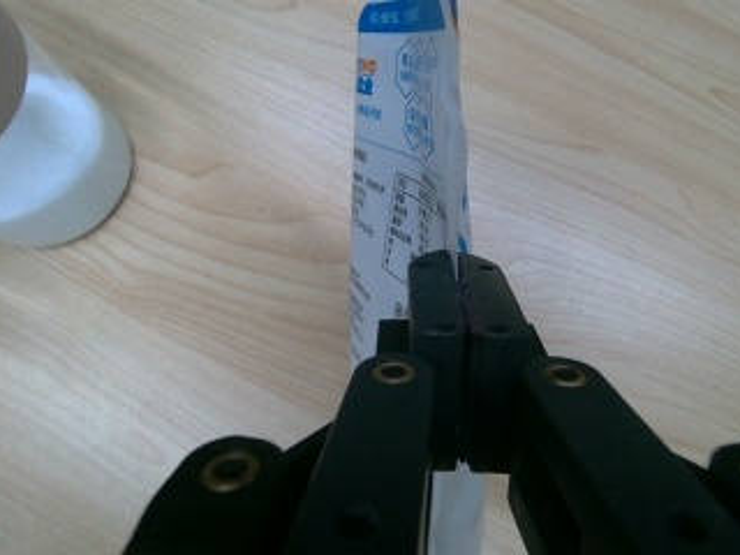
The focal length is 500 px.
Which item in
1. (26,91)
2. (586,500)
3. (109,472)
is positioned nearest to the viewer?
(586,500)

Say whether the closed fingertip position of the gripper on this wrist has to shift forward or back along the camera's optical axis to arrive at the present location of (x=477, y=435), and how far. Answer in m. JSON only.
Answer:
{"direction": "back", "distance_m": 0.030}

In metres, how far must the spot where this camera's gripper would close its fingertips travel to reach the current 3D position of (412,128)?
0.05

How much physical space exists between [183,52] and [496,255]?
0.626ft

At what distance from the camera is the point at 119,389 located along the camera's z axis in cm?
23.4

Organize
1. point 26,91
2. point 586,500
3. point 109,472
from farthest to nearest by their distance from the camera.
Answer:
point 109,472
point 26,91
point 586,500

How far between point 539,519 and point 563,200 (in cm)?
20.4

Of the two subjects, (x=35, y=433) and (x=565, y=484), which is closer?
(x=565, y=484)

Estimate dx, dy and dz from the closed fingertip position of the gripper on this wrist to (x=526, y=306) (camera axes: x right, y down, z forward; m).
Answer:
(0.057, 0.007, 0.123)

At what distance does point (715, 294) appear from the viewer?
232 millimetres

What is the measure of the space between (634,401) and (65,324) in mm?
265

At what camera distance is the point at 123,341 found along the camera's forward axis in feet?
0.78

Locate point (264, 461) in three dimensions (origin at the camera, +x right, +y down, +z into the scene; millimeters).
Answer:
(-12, 22, 61)

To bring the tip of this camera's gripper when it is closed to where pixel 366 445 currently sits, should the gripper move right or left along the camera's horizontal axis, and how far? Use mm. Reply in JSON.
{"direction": "left", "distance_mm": 18}

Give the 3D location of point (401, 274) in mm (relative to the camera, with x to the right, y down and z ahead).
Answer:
(9, -1, 145)

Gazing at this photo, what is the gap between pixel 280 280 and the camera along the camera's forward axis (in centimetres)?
24.1

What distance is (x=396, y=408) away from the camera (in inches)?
2.60

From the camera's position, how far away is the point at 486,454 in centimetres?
8.2

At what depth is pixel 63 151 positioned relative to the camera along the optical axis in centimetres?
20.7

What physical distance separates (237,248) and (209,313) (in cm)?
3.3

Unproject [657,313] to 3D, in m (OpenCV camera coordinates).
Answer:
(0.139, 0.017, 0.231)

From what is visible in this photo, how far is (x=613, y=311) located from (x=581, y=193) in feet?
0.20

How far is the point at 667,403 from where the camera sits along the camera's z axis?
0.732 feet

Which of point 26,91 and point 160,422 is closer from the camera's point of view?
point 26,91

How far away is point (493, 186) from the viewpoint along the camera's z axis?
246mm

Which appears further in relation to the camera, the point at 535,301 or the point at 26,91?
the point at 535,301

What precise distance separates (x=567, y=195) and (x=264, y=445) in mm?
221
